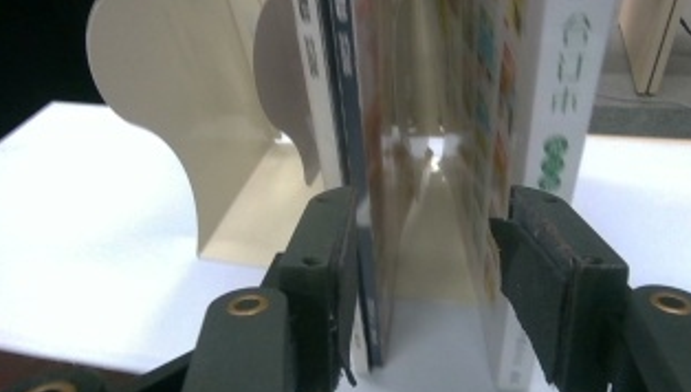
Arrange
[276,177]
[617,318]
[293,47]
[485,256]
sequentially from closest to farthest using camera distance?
[617,318] → [485,256] → [293,47] → [276,177]

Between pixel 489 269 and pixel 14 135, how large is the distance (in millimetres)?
504

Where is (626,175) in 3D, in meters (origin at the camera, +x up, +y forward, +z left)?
(0.016, 0.340, -0.210)

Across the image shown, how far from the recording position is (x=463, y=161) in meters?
0.27

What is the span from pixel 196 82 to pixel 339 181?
0.20 meters

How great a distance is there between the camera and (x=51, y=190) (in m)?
0.43

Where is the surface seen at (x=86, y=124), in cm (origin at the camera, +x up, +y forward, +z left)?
(7.2, 50.6, 25.9)

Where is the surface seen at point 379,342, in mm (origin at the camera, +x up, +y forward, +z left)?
(-75, 243, -18)

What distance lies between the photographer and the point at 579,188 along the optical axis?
336 millimetres

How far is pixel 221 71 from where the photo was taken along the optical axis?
1.166 ft

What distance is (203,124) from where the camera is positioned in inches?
13.40

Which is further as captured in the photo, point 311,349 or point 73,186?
point 73,186

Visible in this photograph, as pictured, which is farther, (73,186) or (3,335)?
(73,186)

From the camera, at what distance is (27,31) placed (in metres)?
1.35

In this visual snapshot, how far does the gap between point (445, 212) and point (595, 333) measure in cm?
27.2

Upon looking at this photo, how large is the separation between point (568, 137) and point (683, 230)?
0.23 meters

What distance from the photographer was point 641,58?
1.48 metres

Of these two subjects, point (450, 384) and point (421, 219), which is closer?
point (450, 384)

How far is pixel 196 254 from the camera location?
35.0cm

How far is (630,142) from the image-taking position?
36.5 centimetres

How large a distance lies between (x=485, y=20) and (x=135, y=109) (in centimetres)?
20.2

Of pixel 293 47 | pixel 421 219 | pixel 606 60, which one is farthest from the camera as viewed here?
pixel 606 60

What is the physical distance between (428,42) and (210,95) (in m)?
0.16
